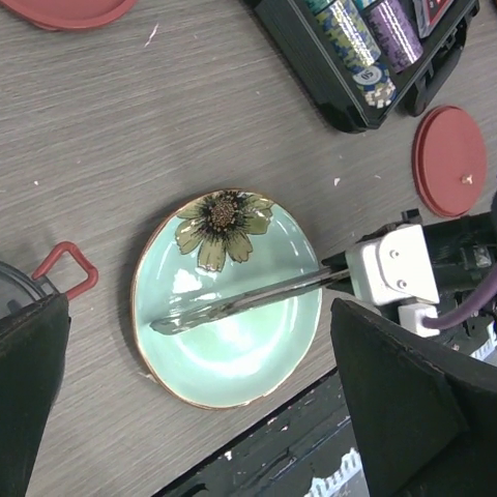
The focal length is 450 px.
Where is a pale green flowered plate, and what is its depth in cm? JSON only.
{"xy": [229, 245], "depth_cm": 41.8}
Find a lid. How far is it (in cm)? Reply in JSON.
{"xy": [448, 142], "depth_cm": 55.8}
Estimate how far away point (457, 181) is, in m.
0.569
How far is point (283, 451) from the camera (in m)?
0.464
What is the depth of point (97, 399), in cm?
36.9
